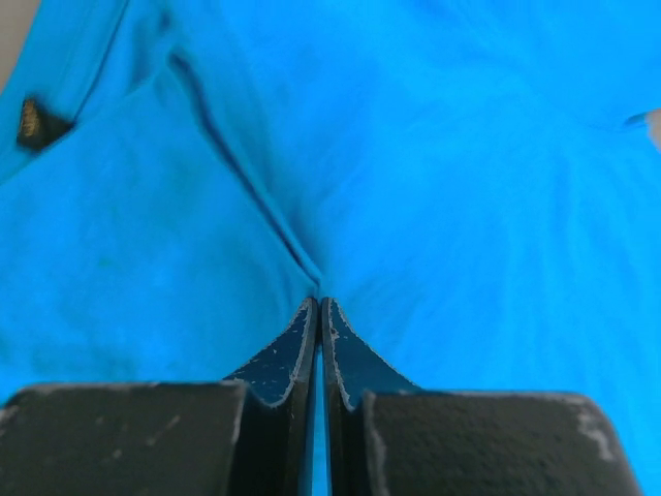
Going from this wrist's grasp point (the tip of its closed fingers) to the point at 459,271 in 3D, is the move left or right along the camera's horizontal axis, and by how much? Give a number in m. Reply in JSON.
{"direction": "right", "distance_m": 0.065}

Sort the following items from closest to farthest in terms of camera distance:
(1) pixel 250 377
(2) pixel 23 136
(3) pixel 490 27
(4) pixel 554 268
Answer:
(1) pixel 250 377, (2) pixel 23 136, (3) pixel 490 27, (4) pixel 554 268

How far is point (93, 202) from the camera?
13.8cm

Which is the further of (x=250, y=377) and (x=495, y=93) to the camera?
(x=495, y=93)

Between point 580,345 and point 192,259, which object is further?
point 580,345

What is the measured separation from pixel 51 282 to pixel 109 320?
0.023 metres

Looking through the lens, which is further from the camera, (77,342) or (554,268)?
(554,268)

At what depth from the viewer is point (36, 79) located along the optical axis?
0.138 meters

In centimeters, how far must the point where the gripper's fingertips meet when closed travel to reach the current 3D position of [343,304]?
2.7

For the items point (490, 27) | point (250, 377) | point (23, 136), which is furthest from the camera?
point (490, 27)

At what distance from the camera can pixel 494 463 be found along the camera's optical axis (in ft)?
0.099

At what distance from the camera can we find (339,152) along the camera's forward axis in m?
0.171

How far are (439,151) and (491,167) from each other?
0.030 m

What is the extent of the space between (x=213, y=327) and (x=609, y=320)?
21.6 cm

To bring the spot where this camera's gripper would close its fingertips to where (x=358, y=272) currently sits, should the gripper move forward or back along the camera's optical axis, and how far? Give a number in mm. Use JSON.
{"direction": "forward", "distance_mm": 27}

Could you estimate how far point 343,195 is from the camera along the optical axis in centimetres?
17.2

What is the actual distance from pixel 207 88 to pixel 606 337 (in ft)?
0.798

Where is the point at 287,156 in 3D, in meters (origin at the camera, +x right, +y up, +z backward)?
(-0.017, 0.038, -0.164)

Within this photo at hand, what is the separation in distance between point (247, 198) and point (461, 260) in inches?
4.12

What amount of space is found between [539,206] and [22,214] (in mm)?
223

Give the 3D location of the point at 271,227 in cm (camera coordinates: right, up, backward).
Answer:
(-2.4, 0.9, -16.3)

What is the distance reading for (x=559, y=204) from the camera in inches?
8.32

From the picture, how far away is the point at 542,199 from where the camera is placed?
8.18 inches

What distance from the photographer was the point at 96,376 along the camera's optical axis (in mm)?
143

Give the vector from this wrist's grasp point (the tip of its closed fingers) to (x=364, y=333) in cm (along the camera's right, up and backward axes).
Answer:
(1.9, -1.6, -3.0)

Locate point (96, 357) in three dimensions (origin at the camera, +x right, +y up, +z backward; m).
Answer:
(-0.082, -0.037, -0.141)

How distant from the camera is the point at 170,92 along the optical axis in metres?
0.148
